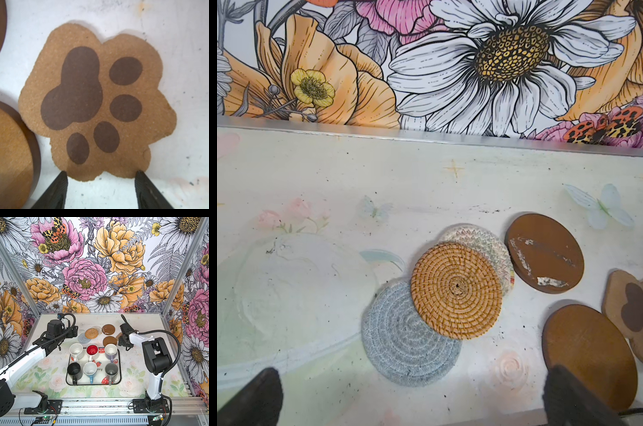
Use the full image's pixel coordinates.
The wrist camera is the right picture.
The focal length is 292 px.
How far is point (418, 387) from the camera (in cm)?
29.2
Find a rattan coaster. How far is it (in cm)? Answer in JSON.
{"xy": [455, 290], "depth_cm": 33.9}
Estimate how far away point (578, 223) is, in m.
0.449
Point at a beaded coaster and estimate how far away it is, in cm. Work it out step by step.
Location: (487, 243)
Edge pixels: (452, 226), (512, 275)
Span in pixels = √((512 − 452)² + (275 − 226)²) = 77 px
True span ≈ 9.6 cm
Depth = focal length × true span / span in pixels = 292 × 9.6 / 77 = 36.4 cm
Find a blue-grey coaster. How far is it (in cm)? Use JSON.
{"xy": [405, 342], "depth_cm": 30.6}
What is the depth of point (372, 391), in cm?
28.2
